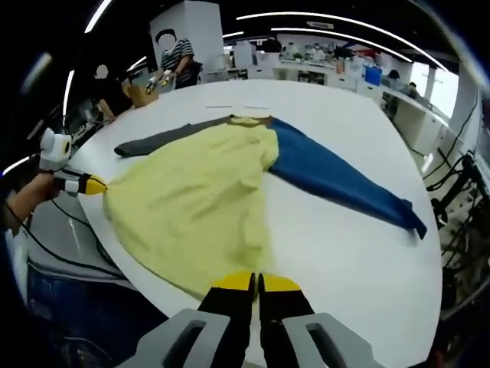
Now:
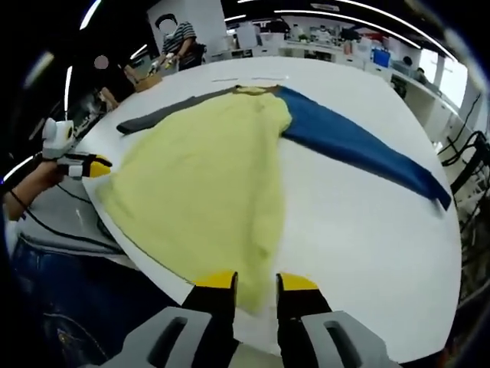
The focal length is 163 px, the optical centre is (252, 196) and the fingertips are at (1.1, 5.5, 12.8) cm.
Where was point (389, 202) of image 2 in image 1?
[365, 236]
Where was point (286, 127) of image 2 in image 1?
[273, 162]
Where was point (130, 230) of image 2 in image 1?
[129, 245]
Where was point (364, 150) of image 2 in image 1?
[345, 186]
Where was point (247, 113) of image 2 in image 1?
[239, 147]
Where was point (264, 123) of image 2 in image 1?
[254, 158]
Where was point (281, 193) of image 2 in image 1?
[268, 226]
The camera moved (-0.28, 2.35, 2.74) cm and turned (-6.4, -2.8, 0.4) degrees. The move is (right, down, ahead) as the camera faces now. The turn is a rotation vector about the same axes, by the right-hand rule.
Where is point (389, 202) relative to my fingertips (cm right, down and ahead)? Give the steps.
Match in image 1: (365, 236)
Lens distortion: too large to triangulate
Depth: about 14.6 cm
Right of the camera: about 16.7 cm
Down from the camera: about 0.7 cm
Offset = (right, down, depth) - fingertips = (16.7, 0.7, 14.6) - (1.1, 5.5, 12.8) = (15.6, -4.8, 1.8) cm
Between the fingers? no
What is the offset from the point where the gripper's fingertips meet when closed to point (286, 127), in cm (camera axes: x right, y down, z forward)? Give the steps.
Match in image 1: (273, 162)
Lens distortion: too large to triangulate
Depth: about 23.1 cm
Right of the camera: about 5.2 cm
Down from the camera: about -10.6 cm
Offset = (right, down, depth) - fingertips = (5.2, -10.6, 23.1) - (1.1, 5.5, 12.8) = (4.1, -16.1, 10.3) cm
Between the fingers? no
